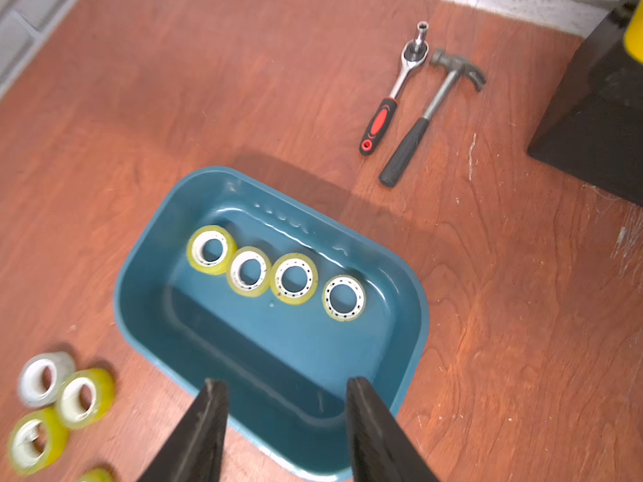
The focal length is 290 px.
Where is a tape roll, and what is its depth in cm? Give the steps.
Location: (27, 457)
Edge pixels: (21, 419), (50, 464)
Span in the image = sqrt((50 - 21)**2 + (464 - 419)**2) = 54 px
Physical span ~ 5.0 cm
Depth = focal length * physical span / span in the image = 290 * 5.0 / 54 = 26.9 cm
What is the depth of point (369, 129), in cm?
32.7
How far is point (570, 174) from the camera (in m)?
0.29
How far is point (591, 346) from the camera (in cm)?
26.1
